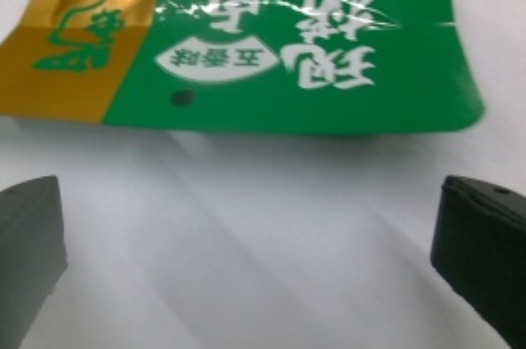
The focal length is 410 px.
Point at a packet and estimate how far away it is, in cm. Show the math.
Location: (216, 36)
Endpoints: (8, 37), (457, 37)
Span in the image = 457 - 8 = 449 px
Physical span ≈ 15.9 cm
Depth = focal length * physical span / span in the image = 410 * 15.9 / 449 = 14.5 cm
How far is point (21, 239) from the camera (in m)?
0.07
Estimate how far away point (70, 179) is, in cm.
13.5
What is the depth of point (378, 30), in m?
0.13
